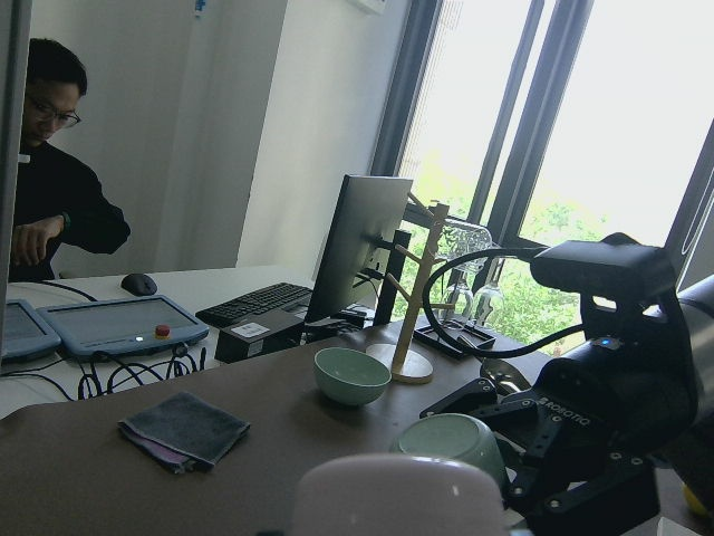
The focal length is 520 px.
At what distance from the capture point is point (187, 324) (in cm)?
119.4

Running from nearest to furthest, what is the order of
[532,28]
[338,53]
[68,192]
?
[532,28] → [68,192] → [338,53]

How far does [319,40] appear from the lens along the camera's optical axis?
8.474 ft

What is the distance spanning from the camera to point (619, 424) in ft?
0.956

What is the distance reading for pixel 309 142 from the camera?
109.15 inches

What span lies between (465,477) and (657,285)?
223 mm

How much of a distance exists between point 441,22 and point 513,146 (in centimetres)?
99.3

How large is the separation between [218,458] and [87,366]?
468mm

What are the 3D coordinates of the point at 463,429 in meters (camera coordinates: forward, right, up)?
(0.279, 0.057, -0.085)

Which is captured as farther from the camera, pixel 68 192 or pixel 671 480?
pixel 68 192

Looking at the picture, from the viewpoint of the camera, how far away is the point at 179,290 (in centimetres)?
145.7

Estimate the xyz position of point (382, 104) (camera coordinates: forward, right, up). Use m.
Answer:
(3.218, 0.152, 1.033)

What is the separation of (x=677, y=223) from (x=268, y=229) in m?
1.982

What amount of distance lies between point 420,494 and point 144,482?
1.848 feet

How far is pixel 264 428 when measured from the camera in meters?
0.740

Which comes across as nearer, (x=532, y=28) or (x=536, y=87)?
(x=532, y=28)

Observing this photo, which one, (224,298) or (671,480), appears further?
(224,298)

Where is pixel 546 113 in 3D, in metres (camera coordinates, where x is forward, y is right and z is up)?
(2.778, 1.009, 0.844)

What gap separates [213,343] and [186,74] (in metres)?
1.800

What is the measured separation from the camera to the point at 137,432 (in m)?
0.648

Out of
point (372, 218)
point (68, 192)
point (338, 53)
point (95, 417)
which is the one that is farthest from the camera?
point (338, 53)

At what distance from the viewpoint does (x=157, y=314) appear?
1212 millimetres

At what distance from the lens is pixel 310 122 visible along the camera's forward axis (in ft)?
8.946
